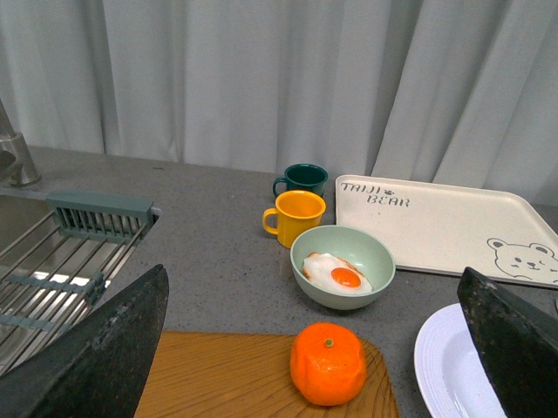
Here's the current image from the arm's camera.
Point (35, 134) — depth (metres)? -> 0.797
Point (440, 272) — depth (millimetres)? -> 518
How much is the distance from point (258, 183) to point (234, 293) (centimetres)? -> 31.1
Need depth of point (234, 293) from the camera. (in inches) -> 18.3
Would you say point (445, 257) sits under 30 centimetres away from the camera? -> No.
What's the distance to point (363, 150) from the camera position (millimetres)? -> 699
